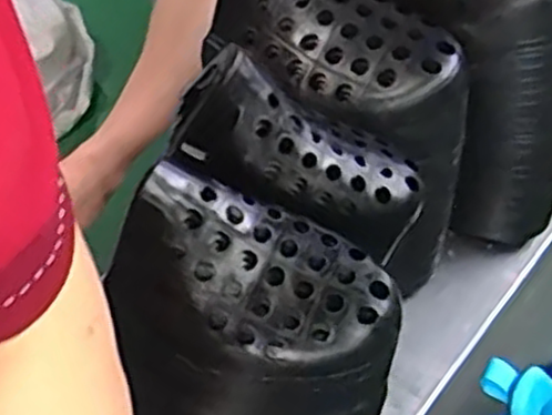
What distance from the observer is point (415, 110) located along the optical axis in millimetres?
453

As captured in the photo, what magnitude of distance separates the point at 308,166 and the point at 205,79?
0.206 feet

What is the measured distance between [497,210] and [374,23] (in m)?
0.165

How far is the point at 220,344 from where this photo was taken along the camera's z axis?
358mm

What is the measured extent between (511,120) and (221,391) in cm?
24.5

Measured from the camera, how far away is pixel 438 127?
0.460 metres

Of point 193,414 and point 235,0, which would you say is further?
point 235,0

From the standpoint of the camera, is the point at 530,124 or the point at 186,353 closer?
the point at 186,353

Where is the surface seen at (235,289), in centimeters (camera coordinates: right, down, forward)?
(-1.8, 3.5, 35.6)

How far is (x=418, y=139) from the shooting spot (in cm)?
46.4

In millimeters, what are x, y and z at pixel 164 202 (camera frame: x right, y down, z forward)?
(-48, -2, 356)

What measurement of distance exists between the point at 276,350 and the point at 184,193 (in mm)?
78

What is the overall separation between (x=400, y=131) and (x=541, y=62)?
0.095m

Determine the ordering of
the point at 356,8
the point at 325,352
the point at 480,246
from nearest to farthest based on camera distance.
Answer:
the point at 325,352 < the point at 356,8 < the point at 480,246

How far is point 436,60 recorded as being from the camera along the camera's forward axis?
450mm

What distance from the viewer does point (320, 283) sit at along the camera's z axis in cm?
35.5

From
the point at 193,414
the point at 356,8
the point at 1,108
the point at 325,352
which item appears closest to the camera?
the point at 1,108

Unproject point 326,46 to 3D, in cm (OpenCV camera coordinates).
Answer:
(2.8, -9.0, 46.9)

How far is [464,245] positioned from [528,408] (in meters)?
0.204

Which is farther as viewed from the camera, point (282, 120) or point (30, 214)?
point (282, 120)

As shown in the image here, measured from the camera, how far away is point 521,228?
1.924ft

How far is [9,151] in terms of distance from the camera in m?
0.227

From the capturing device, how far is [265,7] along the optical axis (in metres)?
0.478
